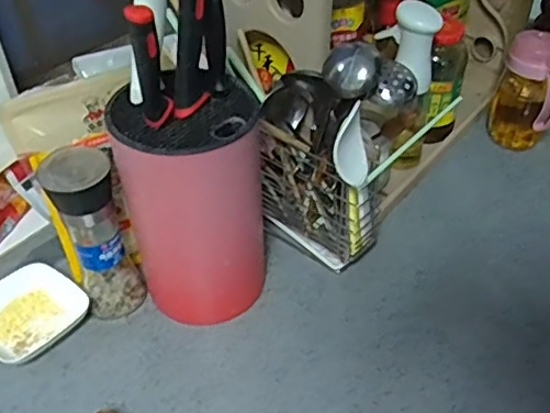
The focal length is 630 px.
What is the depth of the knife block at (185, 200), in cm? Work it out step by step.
Opposite edges: (228, 78), (245, 311)
Physical size ~ 22.6 cm
Size in pixels = sqrt((245 - 228)**2 + (311 - 78)**2) = 234 px
Depth = focal length * physical size / size in pixels = 630 * 22.6 / 234 = 60.8 cm
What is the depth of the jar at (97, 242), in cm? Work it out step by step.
Opposite edges: (62, 148), (131, 313)
Physical size ~ 17.5 cm
Size in pixels = sqrt((131 - 62)**2 + (313 - 148)**2) = 179 px
Depth = focal length * physical size / size in pixels = 630 * 17.5 / 179 = 61.6 cm
